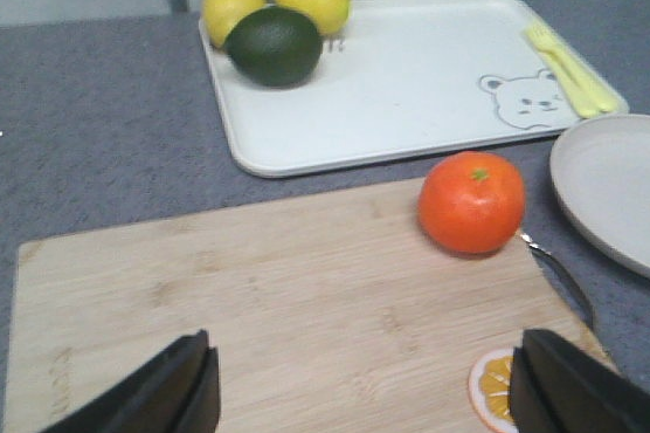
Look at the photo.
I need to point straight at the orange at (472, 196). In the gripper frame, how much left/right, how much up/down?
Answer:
Right by 7.2cm, down by 3.3cm
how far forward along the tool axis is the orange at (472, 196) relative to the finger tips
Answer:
25.5cm
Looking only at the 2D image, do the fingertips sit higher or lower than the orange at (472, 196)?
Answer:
Lower
